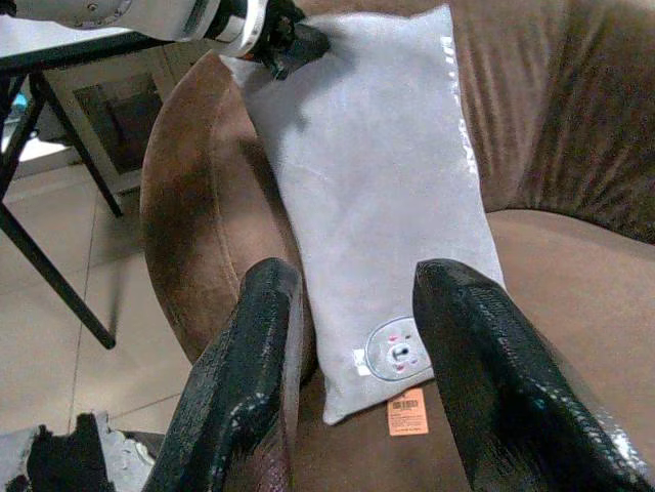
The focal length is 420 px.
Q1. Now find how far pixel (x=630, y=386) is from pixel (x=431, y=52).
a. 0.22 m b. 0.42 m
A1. b

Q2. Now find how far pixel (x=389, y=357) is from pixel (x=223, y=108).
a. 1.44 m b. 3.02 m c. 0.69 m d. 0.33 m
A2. d

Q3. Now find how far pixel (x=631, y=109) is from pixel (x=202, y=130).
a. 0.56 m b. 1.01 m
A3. a

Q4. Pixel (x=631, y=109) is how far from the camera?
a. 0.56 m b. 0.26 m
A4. a

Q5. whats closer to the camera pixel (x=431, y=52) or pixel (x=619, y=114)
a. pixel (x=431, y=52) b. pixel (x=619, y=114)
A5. a

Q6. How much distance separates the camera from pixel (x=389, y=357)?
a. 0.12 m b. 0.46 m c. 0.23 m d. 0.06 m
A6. b

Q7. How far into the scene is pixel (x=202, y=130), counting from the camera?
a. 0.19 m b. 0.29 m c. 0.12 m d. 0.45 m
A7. d

